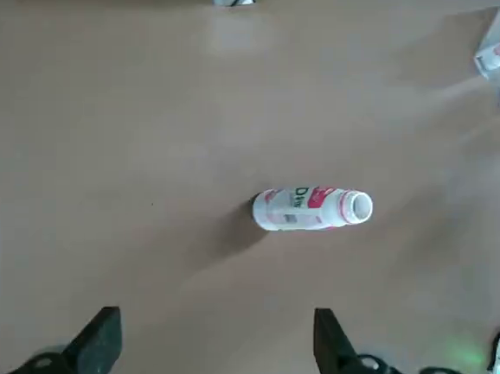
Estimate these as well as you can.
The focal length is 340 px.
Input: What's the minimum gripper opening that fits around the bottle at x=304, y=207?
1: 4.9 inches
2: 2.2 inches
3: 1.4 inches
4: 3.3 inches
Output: 2
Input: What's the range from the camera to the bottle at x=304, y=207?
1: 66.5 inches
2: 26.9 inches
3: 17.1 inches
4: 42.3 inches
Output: 3
